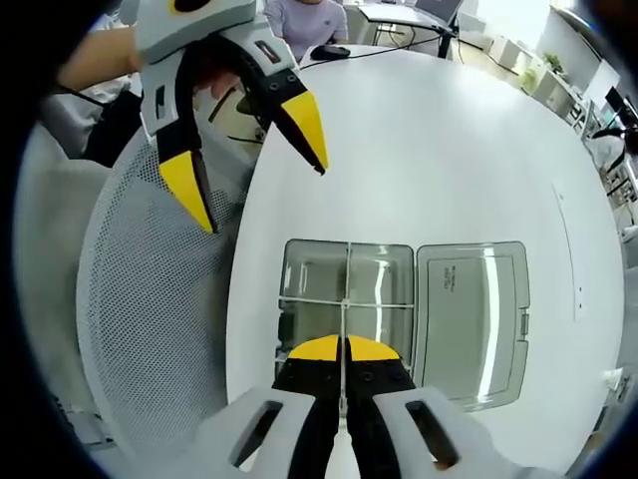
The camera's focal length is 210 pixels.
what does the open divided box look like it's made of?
clear greyish plastic
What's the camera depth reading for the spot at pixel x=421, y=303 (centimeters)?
17.8
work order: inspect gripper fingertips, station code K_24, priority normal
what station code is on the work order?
K_24
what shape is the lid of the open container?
rectangular with rounded corners
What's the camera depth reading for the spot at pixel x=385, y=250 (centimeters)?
18.7
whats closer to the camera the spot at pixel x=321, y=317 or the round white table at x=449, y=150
spot at pixel x=321, y=317
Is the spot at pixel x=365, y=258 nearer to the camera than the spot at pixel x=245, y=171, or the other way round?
spot at pixel x=365, y=258
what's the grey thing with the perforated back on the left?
it looks like a mesh-backed chair.
